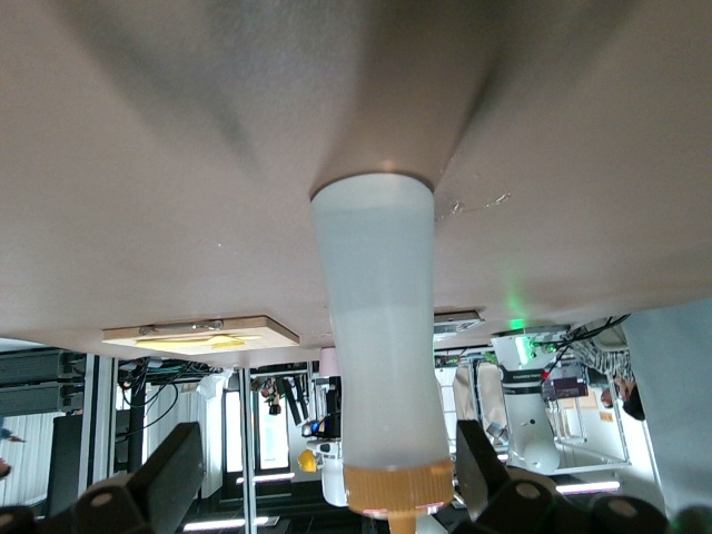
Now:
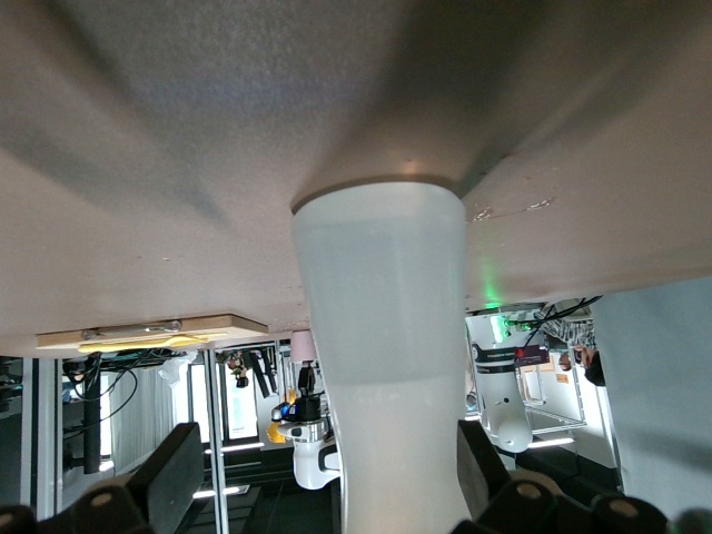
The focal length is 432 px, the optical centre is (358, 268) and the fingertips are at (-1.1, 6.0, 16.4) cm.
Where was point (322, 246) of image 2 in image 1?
[331, 233]
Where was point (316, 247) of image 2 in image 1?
[327, 234]
